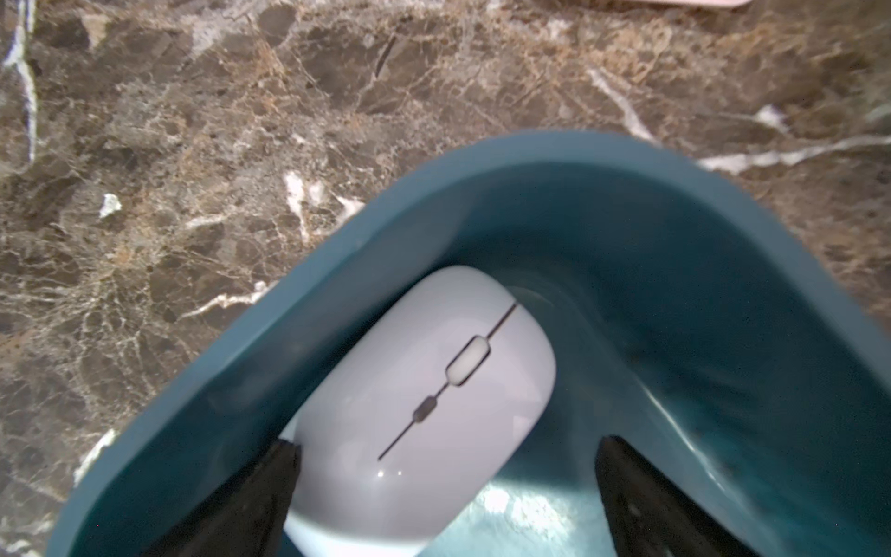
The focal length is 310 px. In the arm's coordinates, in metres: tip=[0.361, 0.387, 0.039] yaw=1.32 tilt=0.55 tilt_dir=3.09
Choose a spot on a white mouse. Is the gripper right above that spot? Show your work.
White mouse: pixel (428, 404)
Where the gripper would land: (443, 457)
Offset right in the picture ≈ -0.005 m
Offset up in the picture ≈ 0.015 m
Picture right, in the arm's axes = (cos(yaw), sin(yaw)) = (cos(1.32), sin(1.32)) = (0.248, 0.969)
Picture up, in the arm's axes = (-sin(yaw), cos(yaw)) = (-0.969, 0.248)
Move = offset right × picture right + offset up × picture up = -0.005 × (0.248, 0.969) + 0.015 × (-0.969, 0.248) = (-0.016, -0.001) m
New position = tip + move = (0.361, 0.387) + (-0.016, -0.001) = (0.345, 0.386) m
Length of the move = √((-0.016)² + (-0.001)²) = 0.016 m
Lined up (within 0.02 m)? 0.016 < 0.02, so yes
